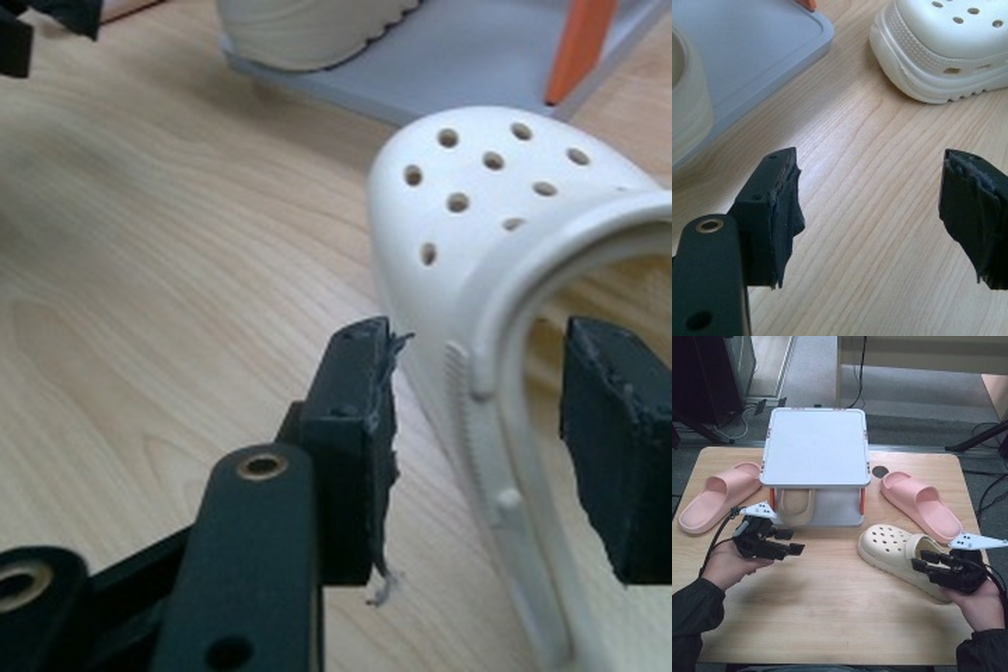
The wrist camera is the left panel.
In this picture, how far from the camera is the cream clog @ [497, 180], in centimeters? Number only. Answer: 18
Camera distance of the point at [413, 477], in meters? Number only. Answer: 0.21
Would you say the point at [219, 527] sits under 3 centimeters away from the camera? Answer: No
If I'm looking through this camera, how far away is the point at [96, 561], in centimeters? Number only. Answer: 23
